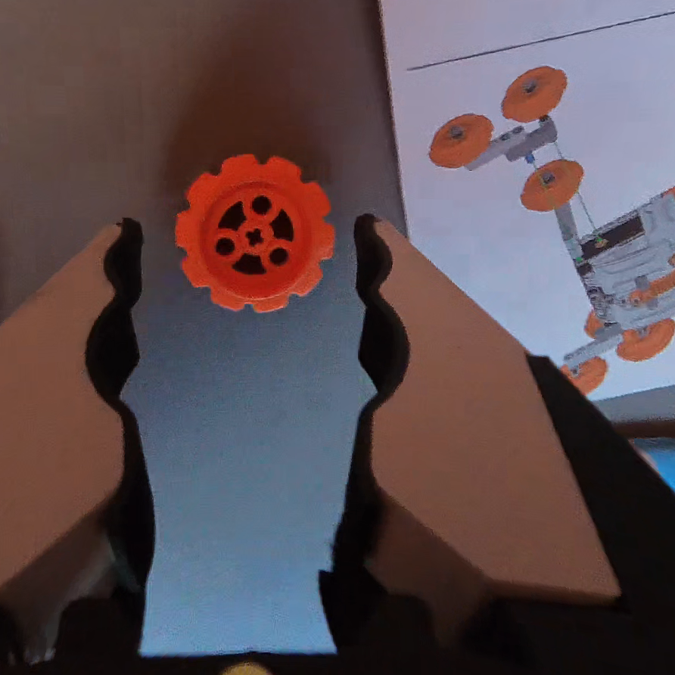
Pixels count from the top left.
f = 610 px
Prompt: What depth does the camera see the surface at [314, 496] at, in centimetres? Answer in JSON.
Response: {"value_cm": 18.8}

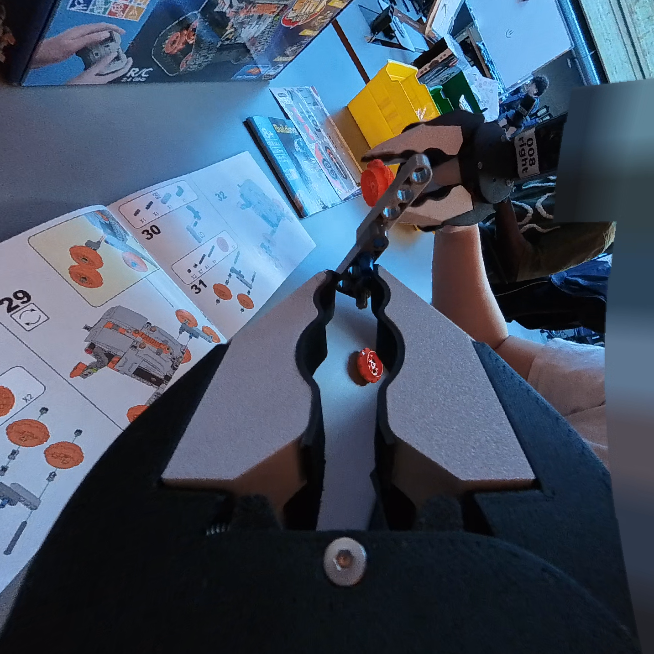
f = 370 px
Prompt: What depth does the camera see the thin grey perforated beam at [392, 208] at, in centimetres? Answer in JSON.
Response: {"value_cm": 12.2}

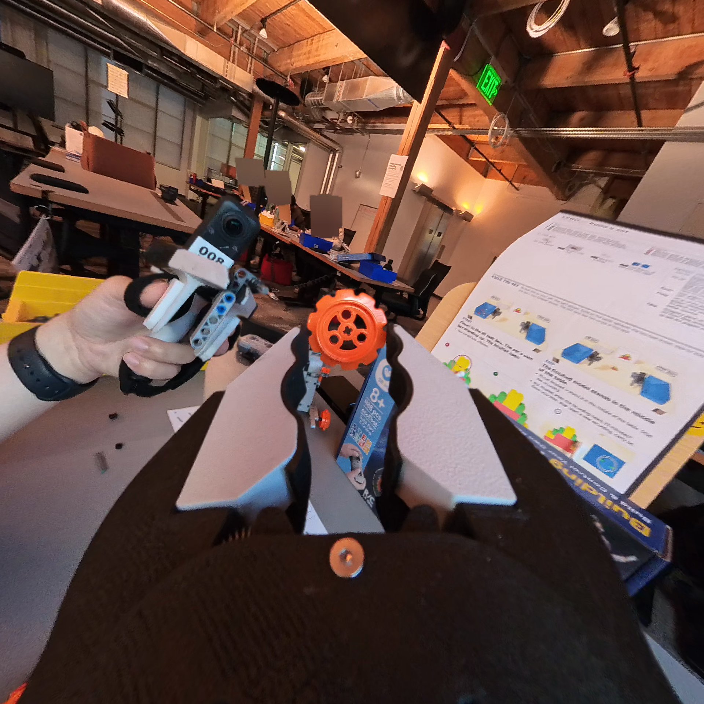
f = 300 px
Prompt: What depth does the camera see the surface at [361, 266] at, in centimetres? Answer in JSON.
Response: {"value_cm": 258.7}

